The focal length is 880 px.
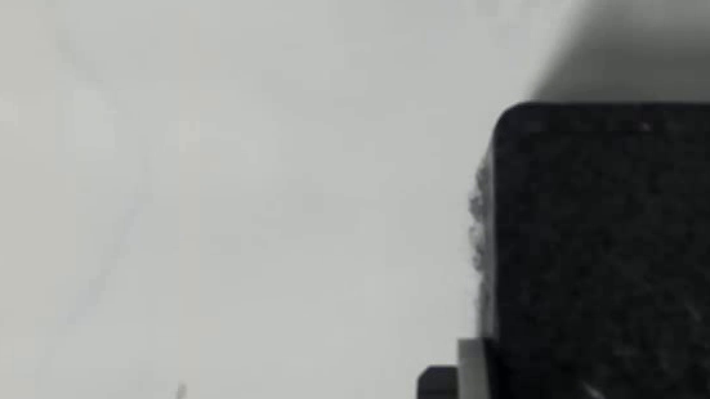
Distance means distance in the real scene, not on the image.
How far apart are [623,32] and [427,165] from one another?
5.1 cm

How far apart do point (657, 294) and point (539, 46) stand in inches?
2.70

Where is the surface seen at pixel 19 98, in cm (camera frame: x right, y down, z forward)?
(-8.4, -2.5, 23.8)

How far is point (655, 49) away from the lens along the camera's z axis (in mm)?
187

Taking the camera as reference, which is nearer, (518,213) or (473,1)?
(518,213)

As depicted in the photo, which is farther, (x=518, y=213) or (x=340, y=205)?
(x=340, y=205)

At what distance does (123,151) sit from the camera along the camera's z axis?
225 mm

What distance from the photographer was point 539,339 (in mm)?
151

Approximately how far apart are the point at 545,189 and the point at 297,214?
0.225ft

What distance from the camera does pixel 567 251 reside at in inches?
6.05

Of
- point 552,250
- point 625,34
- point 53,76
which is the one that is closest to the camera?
point 552,250

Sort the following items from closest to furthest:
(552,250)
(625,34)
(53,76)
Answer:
(552,250)
(625,34)
(53,76)

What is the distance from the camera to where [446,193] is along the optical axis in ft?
0.641

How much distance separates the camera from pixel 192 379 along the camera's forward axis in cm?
20.6

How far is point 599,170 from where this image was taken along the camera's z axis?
156 millimetres

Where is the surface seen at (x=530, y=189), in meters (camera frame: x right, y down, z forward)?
(0.032, -0.002, 0.157)

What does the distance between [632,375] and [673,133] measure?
1.75 inches

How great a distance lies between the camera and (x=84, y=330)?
0.218m

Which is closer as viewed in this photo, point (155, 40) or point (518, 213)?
point (518, 213)

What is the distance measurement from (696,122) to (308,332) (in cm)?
9.5

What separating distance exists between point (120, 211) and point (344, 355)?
0.067m

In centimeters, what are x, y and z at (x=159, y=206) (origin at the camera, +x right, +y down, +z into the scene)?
(-4.6, 0.2, 21.8)

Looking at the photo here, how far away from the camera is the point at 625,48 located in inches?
7.43
